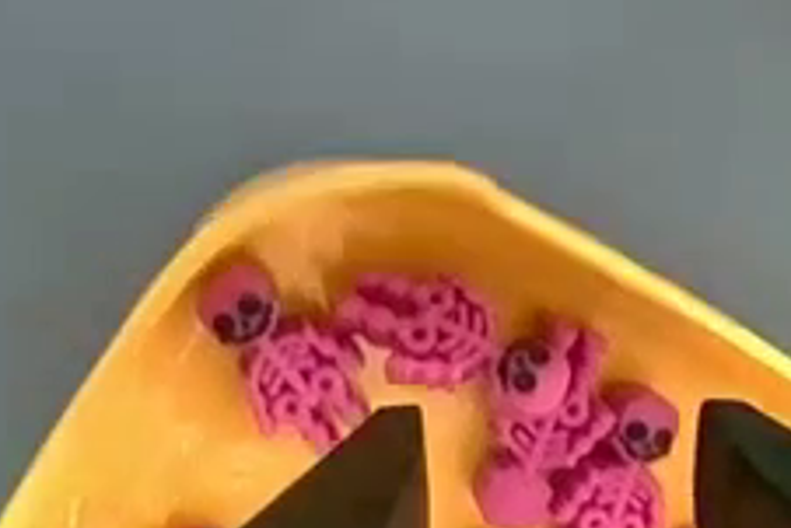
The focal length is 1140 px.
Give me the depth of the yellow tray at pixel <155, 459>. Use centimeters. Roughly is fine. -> about 17 cm
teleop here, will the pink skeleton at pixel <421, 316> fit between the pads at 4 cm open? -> yes
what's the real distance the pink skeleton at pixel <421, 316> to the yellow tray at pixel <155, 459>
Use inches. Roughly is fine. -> about 2 in
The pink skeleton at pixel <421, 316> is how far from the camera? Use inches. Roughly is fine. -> about 7 in
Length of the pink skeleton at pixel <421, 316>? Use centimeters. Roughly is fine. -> about 2 cm
